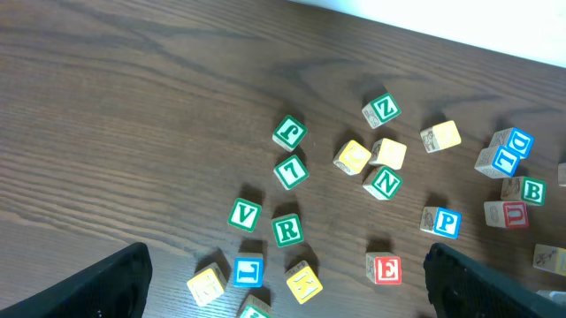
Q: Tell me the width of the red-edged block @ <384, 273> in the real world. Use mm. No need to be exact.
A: 38
